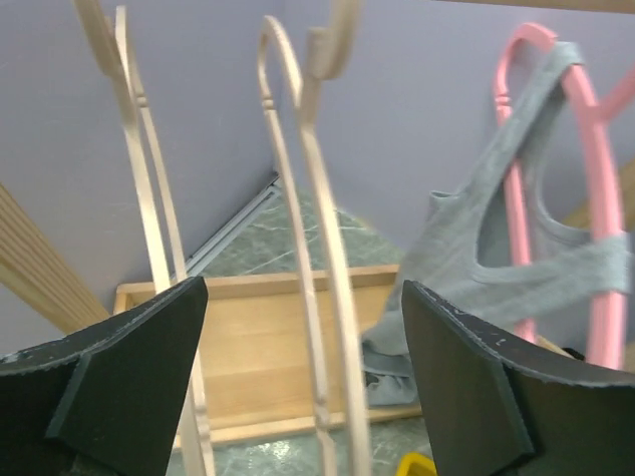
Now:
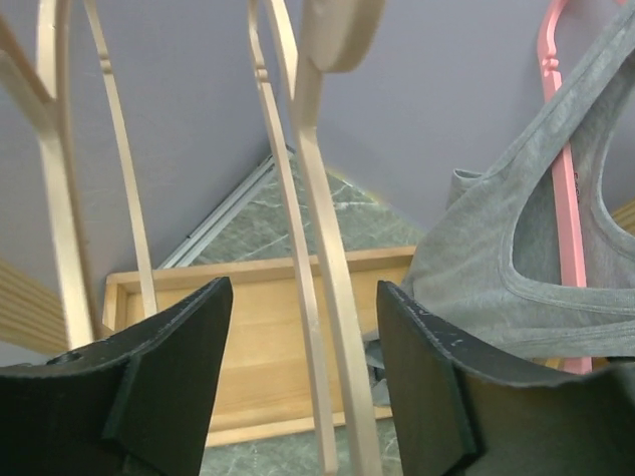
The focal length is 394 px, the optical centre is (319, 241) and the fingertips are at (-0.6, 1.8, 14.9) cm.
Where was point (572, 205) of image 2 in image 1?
[519, 207]
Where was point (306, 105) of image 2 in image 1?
[307, 108]
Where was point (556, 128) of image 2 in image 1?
[505, 148]
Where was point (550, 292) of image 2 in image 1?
[502, 273]
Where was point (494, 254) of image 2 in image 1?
[462, 255]
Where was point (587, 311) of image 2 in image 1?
[528, 281]
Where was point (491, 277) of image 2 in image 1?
[460, 273]
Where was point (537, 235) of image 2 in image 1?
[497, 238]
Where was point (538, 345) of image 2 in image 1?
[495, 317]
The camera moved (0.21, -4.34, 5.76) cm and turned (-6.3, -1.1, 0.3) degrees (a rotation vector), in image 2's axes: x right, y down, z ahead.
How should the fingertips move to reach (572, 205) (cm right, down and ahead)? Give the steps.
Same point in image 1: (519, 207)
Lens distortion: small
Without the rotation = (519, 207) rotated by (6.3, 1.1, -0.3) degrees = (532, 161)
Parallax in y = 161 - 205 = -44 px
Pixels from centre = 161 - 241 = -80 px
Depth = (focal length * move down - pixels from centre * move ahead) / parallax = (394 * (-4.34) - (-80) * 5.76) / (-44) = (-1709.96 - (-460.8)) / (-44) = -1249.16 / (-44) = 28.4 cm
Right of the camera ≈ 18.4 cm
Down from the camera ≈ -2.6 cm
Offset = (right, down, depth) - fingertips = (18.4, -2.6, 28.4) - (-0.6, 1.8, 14.9) = (19.0, -4.4, 13.5) cm
If I closed now, would that point be between the fingertips? no
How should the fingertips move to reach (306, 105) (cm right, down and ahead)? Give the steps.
Same point in image 1: (307, 108)
Lens distortion: small
Without the rotation = (307, 108) rotated by (6.3, 1.1, -0.3) degrees = (313, 58)
Parallax in y = 58 - 105 = -47 px
Pixels from centre = 58 - 241 = -183 px
Depth = (focal length * move down - pixels from centre * move ahead) / parallax = (394 * (-4.34) - (-183) * 5.76) / (-47) = (-1709.96 - (-1054.08)) / (-47) = -655.88 / (-47) = 14.0 cm
Right of the camera = (x - centre x) * depth / focal length = (306 - 319) * 14.0 / 394 = -0.5 cm
Down from the camera = (y - centre y) * depth / focal length = (105 - 241) * 14.0 / 394 = -4.8 cm
Offset = (right, down, depth) - fingertips = (-0.5, -4.8, 14.0) - (-0.6, 1.8, 14.9) = (0.1, -6.6, -0.9) cm
If I closed now, would that point be between the fingertips? no
